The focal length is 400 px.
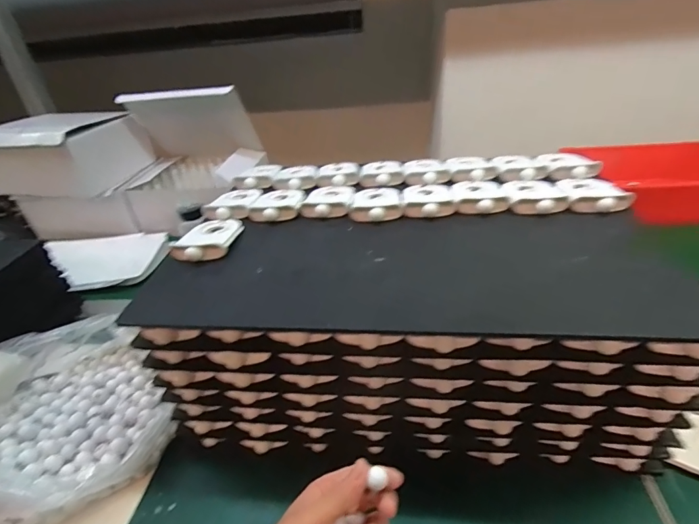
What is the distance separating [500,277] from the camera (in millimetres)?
382

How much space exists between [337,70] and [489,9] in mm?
718

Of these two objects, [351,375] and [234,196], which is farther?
[234,196]

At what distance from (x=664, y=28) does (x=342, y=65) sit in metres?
1.063

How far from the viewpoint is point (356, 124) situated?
6.007 feet

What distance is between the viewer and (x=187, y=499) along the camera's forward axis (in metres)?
0.406

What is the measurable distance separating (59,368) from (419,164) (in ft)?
1.802

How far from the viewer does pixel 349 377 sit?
359mm

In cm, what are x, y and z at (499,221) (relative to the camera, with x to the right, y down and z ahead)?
(16.3, -4.4, 43.9)

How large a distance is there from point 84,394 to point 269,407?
0.240 m

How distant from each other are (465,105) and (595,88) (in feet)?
1.258

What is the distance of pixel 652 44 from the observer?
1.121m

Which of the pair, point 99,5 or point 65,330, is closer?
point 65,330

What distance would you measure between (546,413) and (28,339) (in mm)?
566

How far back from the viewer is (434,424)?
37.9cm

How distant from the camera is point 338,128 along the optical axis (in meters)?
1.834

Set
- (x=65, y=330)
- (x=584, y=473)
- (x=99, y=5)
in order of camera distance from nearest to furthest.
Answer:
1. (x=584, y=473)
2. (x=65, y=330)
3. (x=99, y=5)

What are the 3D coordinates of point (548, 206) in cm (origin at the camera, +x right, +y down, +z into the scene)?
(21.0, -5.8, 42.8)

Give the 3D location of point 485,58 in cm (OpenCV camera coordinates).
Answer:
(39.8, -59.7, 118.3)

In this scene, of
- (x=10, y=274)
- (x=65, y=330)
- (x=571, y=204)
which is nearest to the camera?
(x=571, y=204)

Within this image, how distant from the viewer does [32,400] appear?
1.510ft

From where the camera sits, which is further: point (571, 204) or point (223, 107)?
point (223, 107)

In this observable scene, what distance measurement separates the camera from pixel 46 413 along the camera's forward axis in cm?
45.1
